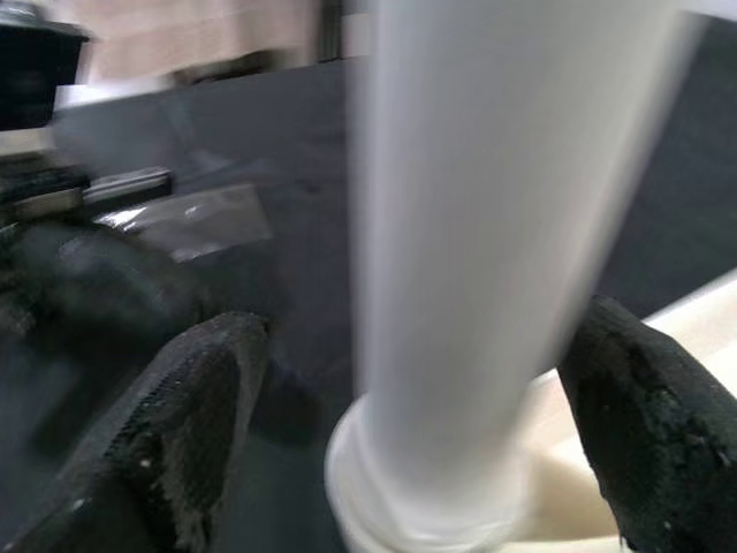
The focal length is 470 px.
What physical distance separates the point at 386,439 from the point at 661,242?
0.23 m

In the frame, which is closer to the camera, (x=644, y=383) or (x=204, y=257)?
(x=644, y=383)

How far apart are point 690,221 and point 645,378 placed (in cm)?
24.9

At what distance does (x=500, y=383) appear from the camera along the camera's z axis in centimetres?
8.2

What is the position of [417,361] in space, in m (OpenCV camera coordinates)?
(0.008, 0.015, 0.079)

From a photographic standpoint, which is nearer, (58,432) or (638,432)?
(638,432)

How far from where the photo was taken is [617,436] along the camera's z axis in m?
0.07

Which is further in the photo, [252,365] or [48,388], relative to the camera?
[48,388]

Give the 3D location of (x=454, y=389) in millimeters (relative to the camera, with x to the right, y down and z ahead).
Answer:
(15, 20, 81)

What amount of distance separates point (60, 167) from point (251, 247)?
0.09 metres

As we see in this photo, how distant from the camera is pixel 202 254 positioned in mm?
246

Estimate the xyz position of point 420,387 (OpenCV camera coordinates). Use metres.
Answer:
(0.009, 0.020, 0.082)

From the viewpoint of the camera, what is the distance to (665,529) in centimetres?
6.4

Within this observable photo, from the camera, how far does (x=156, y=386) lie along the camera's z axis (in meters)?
0.07

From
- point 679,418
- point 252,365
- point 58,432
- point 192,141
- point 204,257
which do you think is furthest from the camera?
point 192,141

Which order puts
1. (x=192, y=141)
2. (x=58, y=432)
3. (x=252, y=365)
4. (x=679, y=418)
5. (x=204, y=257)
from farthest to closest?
(x=192, y=141), (x=204, y=257), (x=58, y=432), (x=252, y=365), (x=679, y=418)

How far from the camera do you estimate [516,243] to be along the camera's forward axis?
6.2 cm

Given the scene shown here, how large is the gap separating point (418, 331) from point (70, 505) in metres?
0.05

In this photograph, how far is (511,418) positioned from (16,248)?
17.2 centimetres

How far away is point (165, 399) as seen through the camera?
6.4 centimetres

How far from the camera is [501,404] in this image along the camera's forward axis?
0.09m

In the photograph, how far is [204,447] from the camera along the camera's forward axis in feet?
0.22

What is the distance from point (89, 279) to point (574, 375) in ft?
0.50
